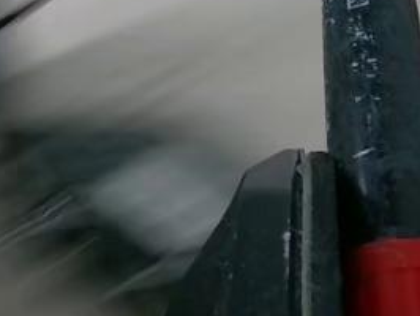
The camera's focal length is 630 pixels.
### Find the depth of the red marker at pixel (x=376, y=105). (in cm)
8.7 centimetres

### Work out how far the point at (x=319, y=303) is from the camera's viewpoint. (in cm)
6.3 centimetres

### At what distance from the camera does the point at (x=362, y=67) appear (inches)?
3.6 inches

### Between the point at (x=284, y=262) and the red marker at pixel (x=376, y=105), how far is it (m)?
0.032 metres

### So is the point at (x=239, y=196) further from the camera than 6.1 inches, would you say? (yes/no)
no

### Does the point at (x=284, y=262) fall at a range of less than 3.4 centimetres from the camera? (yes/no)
no

